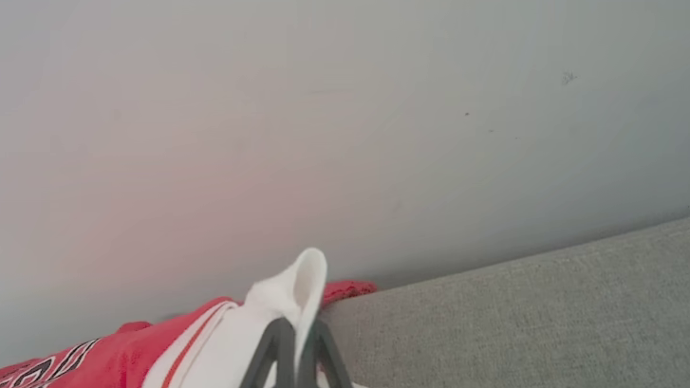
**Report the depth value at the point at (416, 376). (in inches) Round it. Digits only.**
7

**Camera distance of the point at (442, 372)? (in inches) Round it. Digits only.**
7

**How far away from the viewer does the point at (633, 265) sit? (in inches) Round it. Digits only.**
7

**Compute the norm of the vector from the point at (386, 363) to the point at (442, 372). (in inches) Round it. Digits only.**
1

